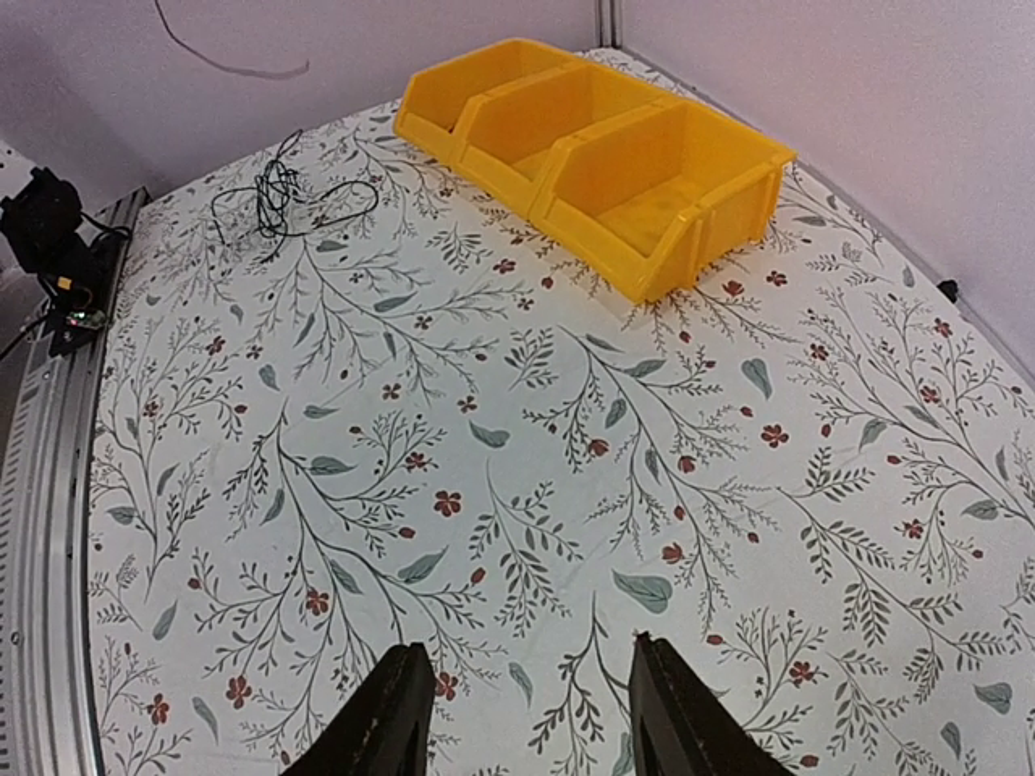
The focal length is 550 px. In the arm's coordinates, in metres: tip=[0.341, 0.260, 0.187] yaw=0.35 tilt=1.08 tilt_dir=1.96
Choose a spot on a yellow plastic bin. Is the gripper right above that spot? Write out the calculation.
Yellow plastic bin: pixel (652, 193)
Going straight down, the gripper lands at: (559, 711)
Gap right in the picture ≈ 0.105 m
Gap up in the picture ≈ 0.393 m
Picture right, in the arm's axes = (cos(yaw), sin(yaw)) = (cos(0.35), sin(0.35)) = (0.939, 0.343)
Picture up, in the arm's axes = (-sin(yaw), cos(yaw)) = (-0.343, 0.939)
Move = gap right * picture right + gap up * picture up = 0.105 * (0.939, 0.343) + 0.393 * (-0.343, 0.939) = (-0.036, 0.405) m
Goal = tip + move = (0.341, 0.260) + (-0.036, 0.405) = (0.305, 0.665) m
Distance to move = sqrt((-0.036)^2 + 0.405^2) = 0.407 m
Lined up (within 0.02 m)? 0.407 >= 0.02, so no
